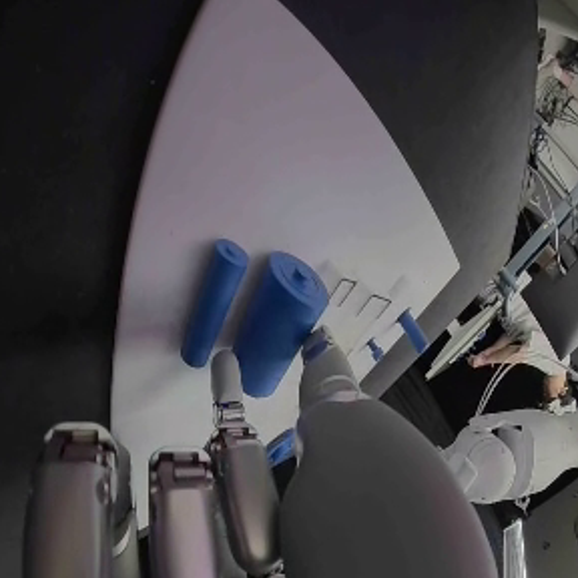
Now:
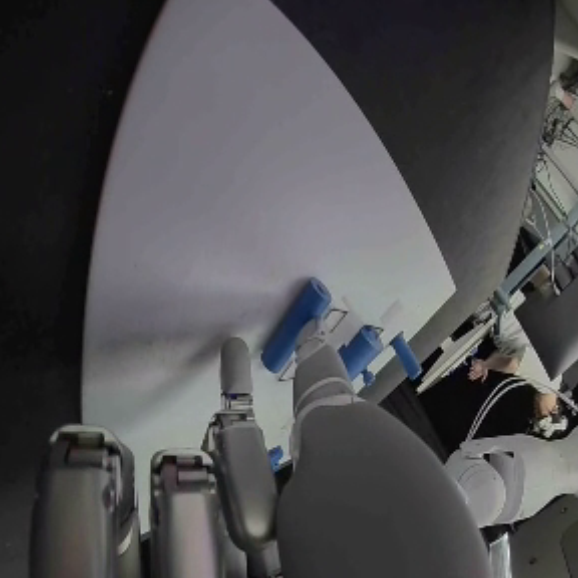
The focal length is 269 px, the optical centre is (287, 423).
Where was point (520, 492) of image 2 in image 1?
[530, 466]
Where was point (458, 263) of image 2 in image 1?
[461, 240]
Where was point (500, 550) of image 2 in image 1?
[513, 537]
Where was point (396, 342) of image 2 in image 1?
[404, 318]
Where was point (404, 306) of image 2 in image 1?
[410, 281]
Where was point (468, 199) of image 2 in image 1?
[466, 176]
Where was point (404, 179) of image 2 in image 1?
[404, 157]
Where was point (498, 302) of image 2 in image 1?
[504, 283]
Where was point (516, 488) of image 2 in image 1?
[526, 462]
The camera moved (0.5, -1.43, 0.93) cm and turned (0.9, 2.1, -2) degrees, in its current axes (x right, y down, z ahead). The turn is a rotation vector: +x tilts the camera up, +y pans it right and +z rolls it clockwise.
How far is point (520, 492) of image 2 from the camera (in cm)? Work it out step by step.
Same point in image 1: (530, 466)
Lens distortion: too large to triangulate
Depth by eye ≈ 30.2 cm
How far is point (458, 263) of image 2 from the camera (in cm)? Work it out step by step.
Same point in image 1: (461, 240)
Lens distortion: too large to triangulate
Depth by eye ≈ 23.4 cm
